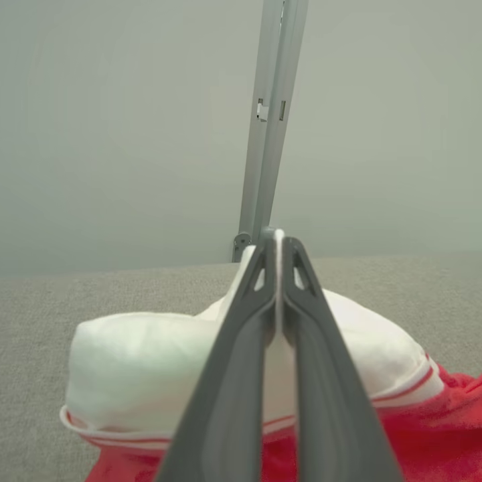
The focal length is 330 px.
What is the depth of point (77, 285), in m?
0.305
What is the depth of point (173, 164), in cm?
56.8
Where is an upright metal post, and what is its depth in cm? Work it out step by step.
Pixel: (269, 133)
Opposite edges: (249, 128), (285, 133)
Apparent span = sqrt((285 - 249)^2 + (133 - 128)^2) = 36 px
Physical span: about 6.9 cm
Distance = focal length * physical span / apparent span = 330 * 6.9 / 36 = 63.2 cm
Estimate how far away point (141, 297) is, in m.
0.298
